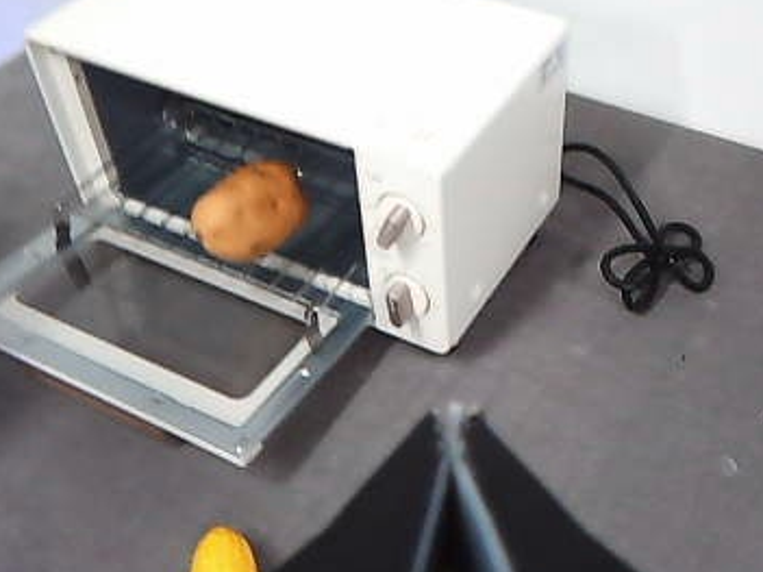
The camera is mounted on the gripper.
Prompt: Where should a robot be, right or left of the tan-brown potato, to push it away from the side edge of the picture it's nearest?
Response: Left.

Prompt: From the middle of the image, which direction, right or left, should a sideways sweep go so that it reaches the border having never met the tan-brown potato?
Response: Right.

